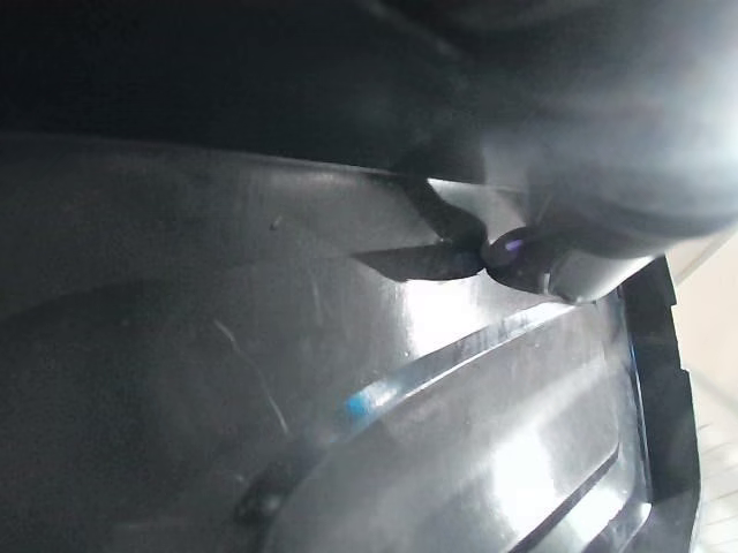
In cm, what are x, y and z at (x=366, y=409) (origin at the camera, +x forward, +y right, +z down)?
(9.8, -0.4, 3.4)

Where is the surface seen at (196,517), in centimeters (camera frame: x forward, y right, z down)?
(7.4, -3.9, 4.9)

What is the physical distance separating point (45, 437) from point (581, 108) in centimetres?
11.3

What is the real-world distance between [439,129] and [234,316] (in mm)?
66

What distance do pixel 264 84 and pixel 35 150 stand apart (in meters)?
0.04

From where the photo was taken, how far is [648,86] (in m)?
0.05

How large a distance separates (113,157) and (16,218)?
0.067ft

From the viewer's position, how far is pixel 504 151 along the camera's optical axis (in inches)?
3.35

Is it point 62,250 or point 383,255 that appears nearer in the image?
point 62,250

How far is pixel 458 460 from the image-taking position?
116mm

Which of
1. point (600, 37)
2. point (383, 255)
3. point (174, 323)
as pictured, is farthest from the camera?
point (383, 255)

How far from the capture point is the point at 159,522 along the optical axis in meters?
0.07

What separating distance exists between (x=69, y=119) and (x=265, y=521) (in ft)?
0.31

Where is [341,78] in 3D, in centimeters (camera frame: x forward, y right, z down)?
(6.6, -0.7, -4.0)

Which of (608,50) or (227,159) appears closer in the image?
(608,50)

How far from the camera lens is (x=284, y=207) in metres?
0.09

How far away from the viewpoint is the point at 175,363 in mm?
74

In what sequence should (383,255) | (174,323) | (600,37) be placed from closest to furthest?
(600,37), (174,323), (383,255)

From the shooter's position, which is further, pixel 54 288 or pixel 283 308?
pixel 283 308

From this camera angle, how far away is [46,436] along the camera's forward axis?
6.1cm

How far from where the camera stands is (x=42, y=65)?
56 mm

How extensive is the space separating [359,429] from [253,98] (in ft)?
0.28

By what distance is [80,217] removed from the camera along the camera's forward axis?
2.66 inches
